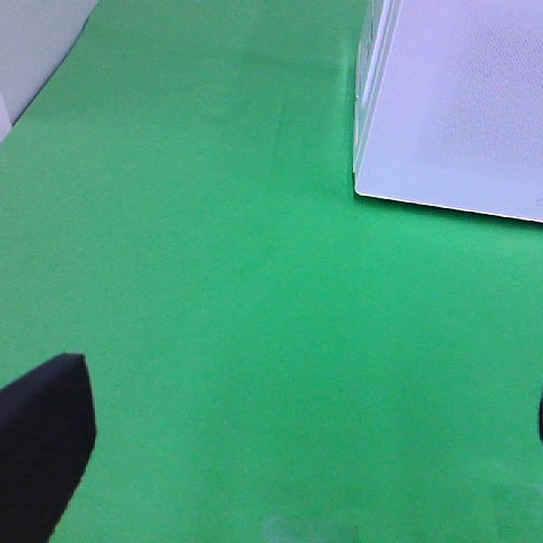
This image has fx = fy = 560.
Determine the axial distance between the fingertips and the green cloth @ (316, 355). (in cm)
26.1
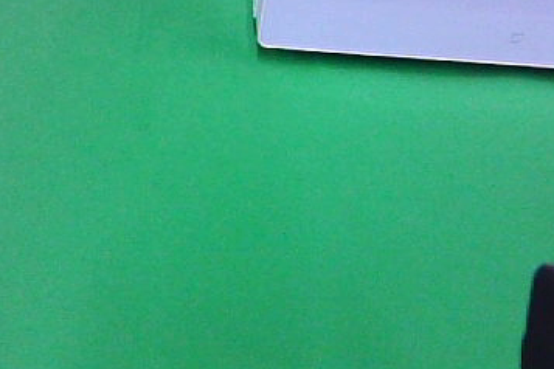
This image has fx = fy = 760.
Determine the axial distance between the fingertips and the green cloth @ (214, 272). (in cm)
26.7
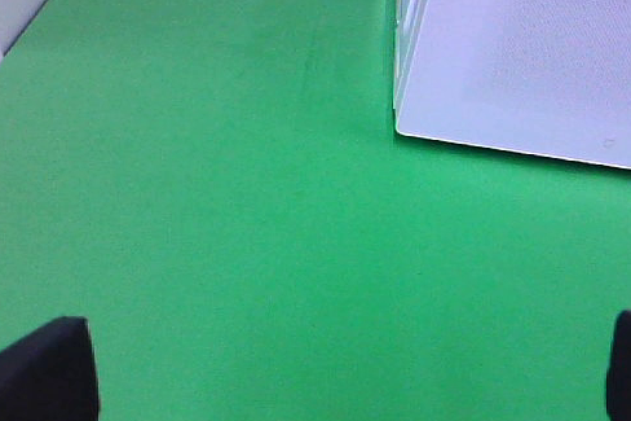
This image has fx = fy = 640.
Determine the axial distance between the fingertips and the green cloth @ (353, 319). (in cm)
26.2
